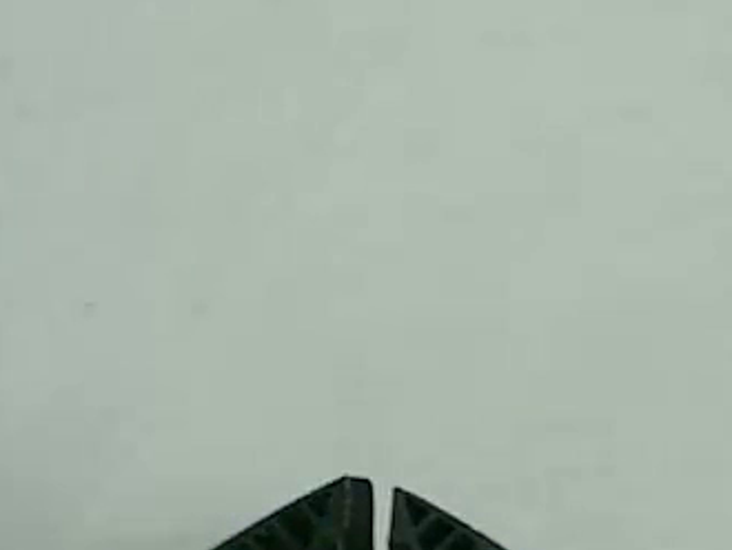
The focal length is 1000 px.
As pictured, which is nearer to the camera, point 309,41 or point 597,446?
point 597,446

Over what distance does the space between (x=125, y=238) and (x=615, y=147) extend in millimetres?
90

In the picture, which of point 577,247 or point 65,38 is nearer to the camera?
point 577,247

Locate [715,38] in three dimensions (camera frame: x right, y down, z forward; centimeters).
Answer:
(5.9, -4.0, 17.0)

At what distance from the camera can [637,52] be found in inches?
6.80

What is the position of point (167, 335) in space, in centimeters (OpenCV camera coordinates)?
(-3.6, 1.1, 18.5)

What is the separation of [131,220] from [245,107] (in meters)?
0.030

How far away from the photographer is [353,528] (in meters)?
0.124

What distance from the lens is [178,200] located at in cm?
18.9

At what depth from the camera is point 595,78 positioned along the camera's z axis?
174mm

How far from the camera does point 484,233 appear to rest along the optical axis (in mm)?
173

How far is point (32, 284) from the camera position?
194 millimetres

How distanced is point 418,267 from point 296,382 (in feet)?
0.097

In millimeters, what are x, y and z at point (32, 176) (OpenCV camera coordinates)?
(-63, -18, 198)

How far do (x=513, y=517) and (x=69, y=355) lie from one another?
0.286ft

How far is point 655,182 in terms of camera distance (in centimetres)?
16.8

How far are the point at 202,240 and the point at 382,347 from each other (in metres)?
0.040

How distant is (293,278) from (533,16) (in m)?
0.062

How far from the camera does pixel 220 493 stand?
0.176 meters

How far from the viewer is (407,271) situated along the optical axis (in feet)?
0.576
